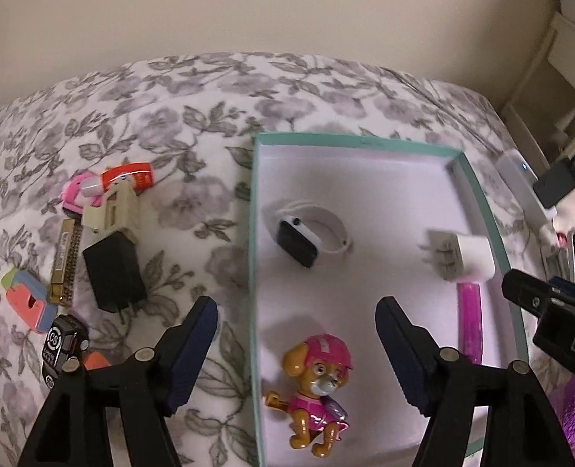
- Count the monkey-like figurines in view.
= There is one monkey-like figurine.
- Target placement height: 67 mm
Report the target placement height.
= 67 mm
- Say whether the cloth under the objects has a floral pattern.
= Yes, the cloth has a floral pattern.
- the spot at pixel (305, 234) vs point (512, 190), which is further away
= point (512, 190)
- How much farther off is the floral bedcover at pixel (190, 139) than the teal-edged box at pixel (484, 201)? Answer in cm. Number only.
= 4.5
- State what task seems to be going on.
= Sorting small items into a box
